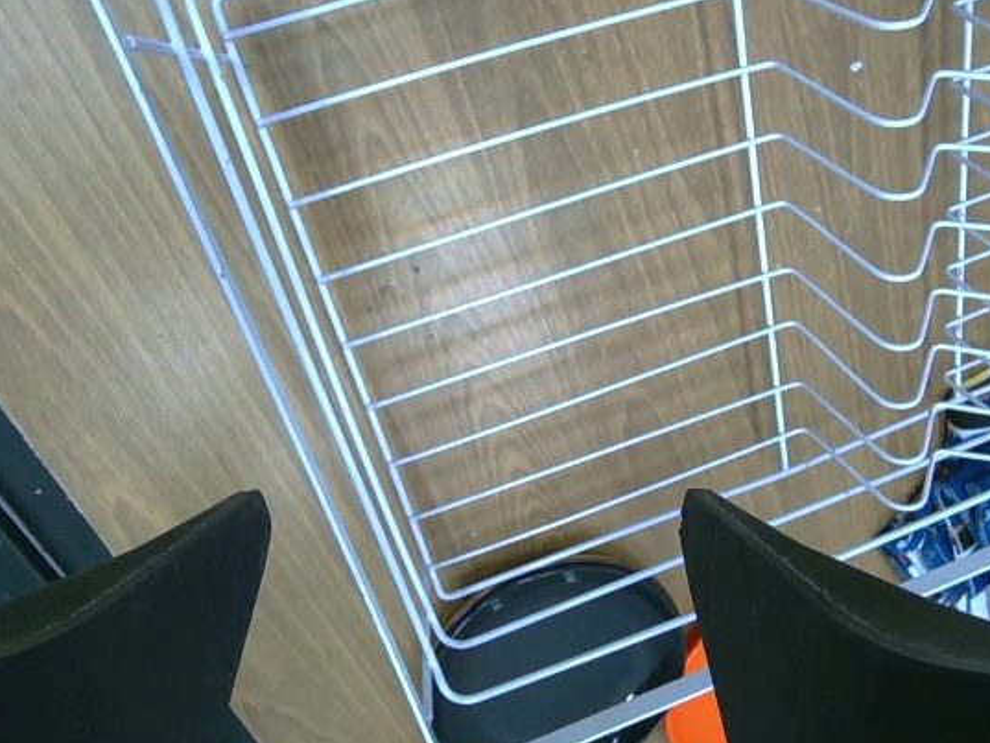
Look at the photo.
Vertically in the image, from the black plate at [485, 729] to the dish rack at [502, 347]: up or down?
up
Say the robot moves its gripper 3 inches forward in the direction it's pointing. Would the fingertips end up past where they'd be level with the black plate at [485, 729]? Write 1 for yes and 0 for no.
1
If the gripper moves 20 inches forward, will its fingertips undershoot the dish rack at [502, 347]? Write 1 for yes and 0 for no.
0
